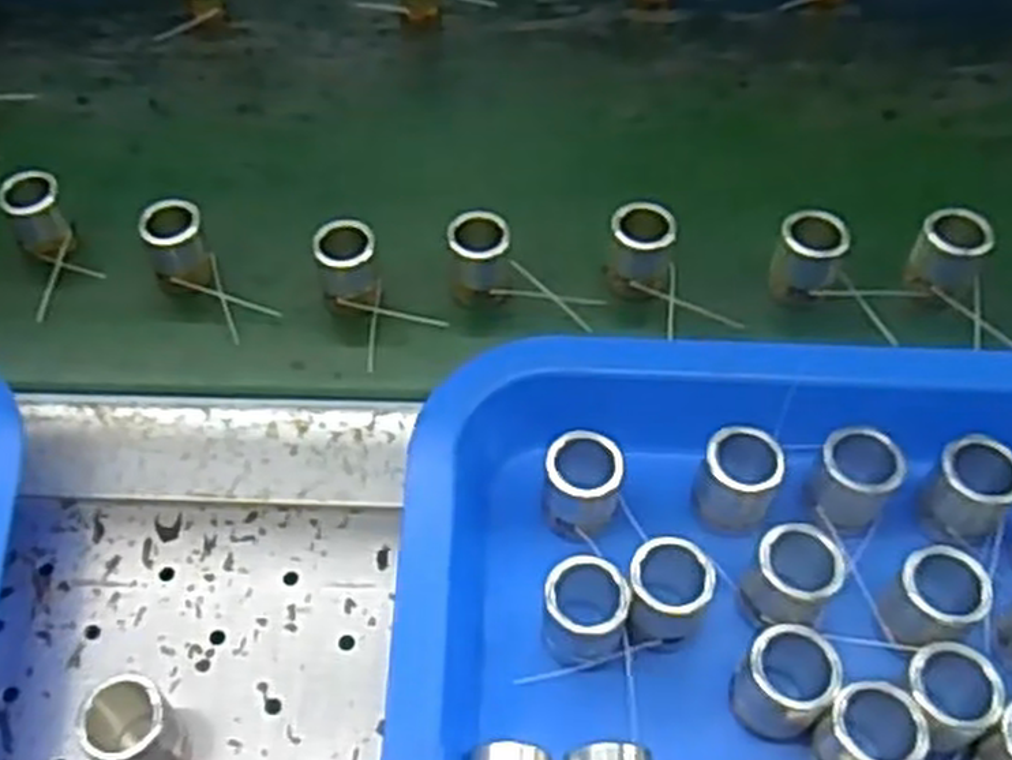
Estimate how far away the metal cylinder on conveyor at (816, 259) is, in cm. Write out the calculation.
Edge pixels: (809, 209), (809, 298)
Physical span: about 3.3 cm
Span in the image = 298 - 209 = 89 px
Focal length: about 1050 px
Depth = focal length * physical span / span in the image = 1050 * 3.3 / 89 = 38.9 cm
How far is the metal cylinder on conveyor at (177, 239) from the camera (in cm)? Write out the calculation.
Edge pixels: (162, 198), (188, 292)
Physical span: about 3.7 cm
Span in the image = sqrt((188 - 162)^2 + (292 - 198)^2) = 98 px
Depth = focal length * physical span / span in the image = 1050 * 3.7 / 98 = 39.6 cm
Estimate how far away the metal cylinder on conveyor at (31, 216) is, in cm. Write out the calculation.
Edge pixels: (20, 170), (51, 262)
Physical span: about 3.8 cm
Span in the image = sqrt((51 - 20)^2 + (262 - 170)^2) = 97 px
Depth = focal length * physical span / span in the image = 1050 * 3.8 / 97 = 41.1 cm
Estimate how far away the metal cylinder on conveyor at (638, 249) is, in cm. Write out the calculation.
Edge pixels: (642, 199), (642, 299)
Physical span: about 3.7 cm
Span in the image = 299 - 199 = 100 px
Depth = focal length * physical span / span in the image = 1050 * 3.7 / 100 = 38.9 cm
